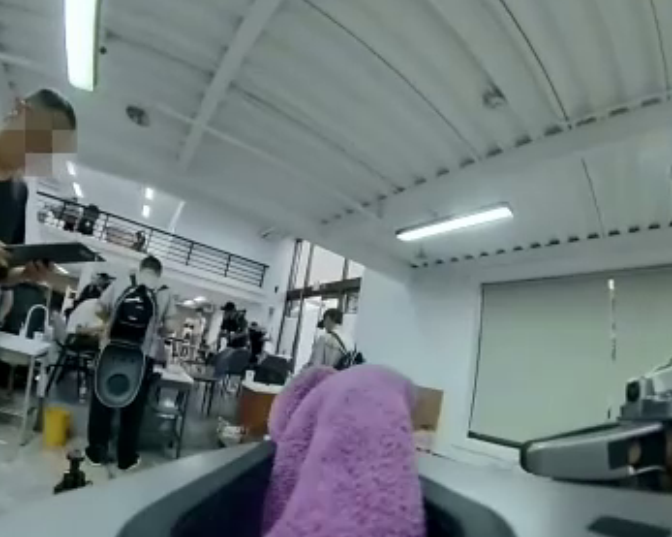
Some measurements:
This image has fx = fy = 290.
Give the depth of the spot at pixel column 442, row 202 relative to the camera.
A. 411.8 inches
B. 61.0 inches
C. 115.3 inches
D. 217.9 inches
C
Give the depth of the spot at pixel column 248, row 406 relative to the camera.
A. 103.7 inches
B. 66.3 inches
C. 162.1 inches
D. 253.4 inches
A
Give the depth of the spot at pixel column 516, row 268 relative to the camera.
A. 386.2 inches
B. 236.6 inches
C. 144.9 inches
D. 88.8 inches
C
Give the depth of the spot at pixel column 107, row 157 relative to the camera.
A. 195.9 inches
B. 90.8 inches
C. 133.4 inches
B
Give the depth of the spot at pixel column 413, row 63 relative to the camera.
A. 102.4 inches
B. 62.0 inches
B
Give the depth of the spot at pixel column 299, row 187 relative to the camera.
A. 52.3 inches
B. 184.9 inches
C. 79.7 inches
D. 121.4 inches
D
